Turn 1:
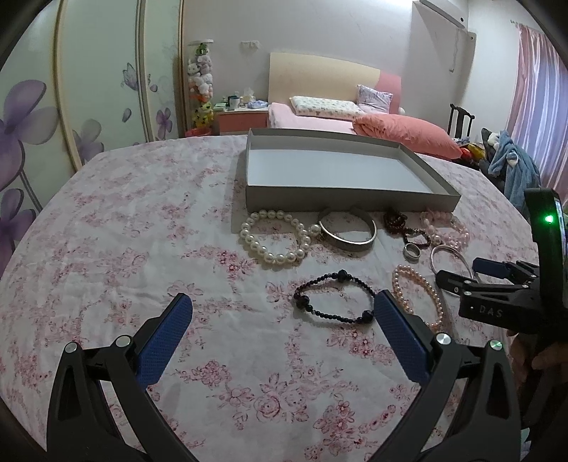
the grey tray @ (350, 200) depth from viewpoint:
0.244m
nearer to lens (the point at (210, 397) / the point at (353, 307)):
the point at (210, 397)
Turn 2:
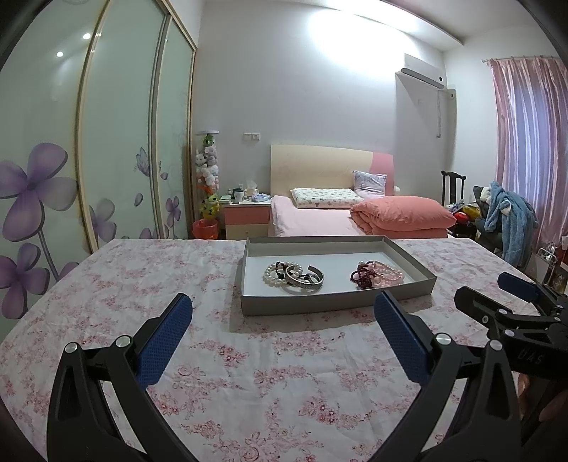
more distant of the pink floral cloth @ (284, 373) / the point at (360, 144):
the point at (360, 144)
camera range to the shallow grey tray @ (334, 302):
0.290m
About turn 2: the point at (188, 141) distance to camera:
2.041m
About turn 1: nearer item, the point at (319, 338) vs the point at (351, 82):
the point at (319, 338)
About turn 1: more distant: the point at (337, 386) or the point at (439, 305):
the point at (439, 305)
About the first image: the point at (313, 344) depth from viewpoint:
0.142m
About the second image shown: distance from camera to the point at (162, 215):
1.535m
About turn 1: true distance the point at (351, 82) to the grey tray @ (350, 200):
2.285m
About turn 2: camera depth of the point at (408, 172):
2.482m
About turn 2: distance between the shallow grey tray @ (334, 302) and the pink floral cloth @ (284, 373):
0.126m
